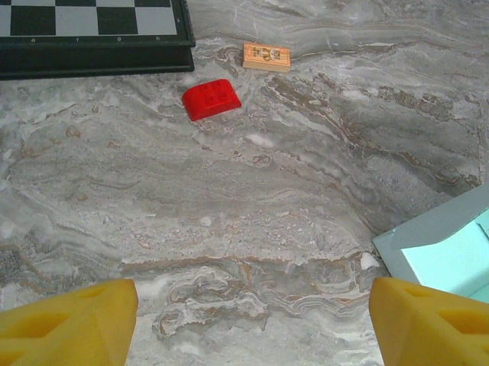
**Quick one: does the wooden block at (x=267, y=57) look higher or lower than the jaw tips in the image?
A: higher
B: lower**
A

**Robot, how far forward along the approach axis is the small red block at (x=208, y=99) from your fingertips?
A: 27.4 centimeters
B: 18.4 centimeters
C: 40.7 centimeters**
A

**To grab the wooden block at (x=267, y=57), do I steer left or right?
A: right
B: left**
A

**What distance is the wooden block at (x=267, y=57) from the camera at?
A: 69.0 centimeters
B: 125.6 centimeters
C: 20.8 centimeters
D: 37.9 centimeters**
D

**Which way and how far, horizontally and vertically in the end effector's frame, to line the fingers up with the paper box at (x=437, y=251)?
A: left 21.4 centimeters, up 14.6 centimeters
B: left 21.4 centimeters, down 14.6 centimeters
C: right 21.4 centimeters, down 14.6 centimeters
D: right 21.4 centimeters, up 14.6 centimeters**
C

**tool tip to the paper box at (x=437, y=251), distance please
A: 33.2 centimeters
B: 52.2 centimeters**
A

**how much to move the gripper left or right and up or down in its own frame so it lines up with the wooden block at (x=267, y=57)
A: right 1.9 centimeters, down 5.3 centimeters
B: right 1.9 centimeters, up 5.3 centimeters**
B

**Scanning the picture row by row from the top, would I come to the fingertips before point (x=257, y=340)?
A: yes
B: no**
A

